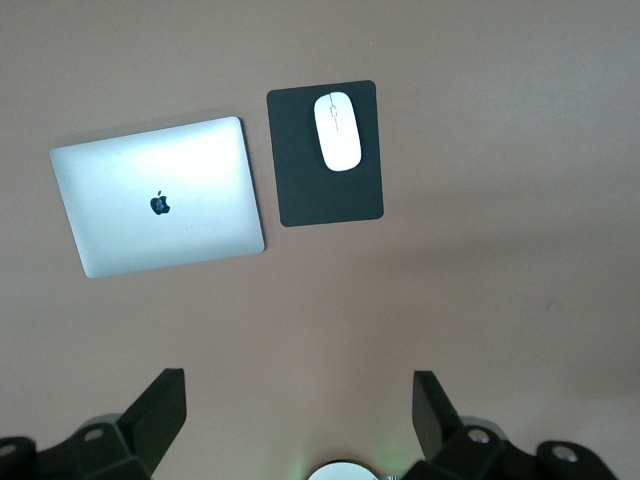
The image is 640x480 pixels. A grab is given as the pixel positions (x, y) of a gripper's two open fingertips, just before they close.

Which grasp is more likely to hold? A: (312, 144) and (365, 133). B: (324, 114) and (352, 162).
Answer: A

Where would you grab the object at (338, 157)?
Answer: [[312, 138], [362, 126]]

